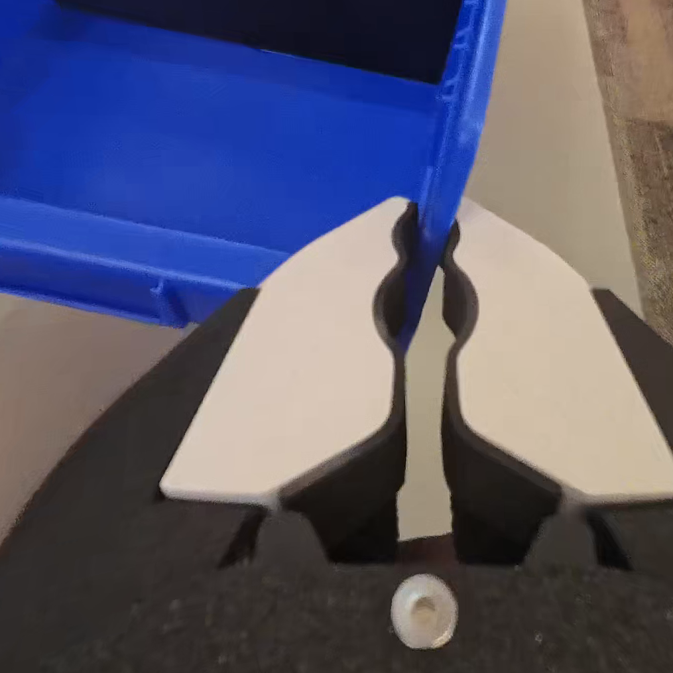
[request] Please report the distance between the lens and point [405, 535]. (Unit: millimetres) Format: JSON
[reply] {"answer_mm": 301}
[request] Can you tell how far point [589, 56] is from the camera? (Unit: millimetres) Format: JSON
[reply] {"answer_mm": 417}
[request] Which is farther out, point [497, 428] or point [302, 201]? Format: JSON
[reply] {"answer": "point [302, 201]"}
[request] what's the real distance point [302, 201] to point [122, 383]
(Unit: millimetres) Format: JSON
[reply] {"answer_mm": 187}
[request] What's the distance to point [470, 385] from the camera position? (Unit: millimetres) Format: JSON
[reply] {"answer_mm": 77}
